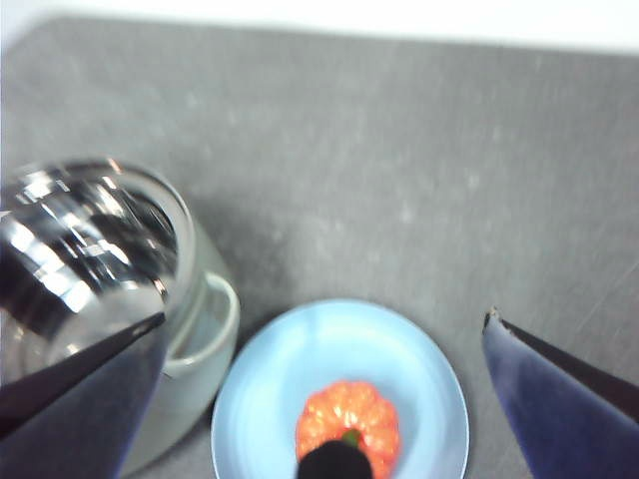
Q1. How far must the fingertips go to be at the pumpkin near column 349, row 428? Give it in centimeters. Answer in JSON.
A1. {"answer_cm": 21.1}

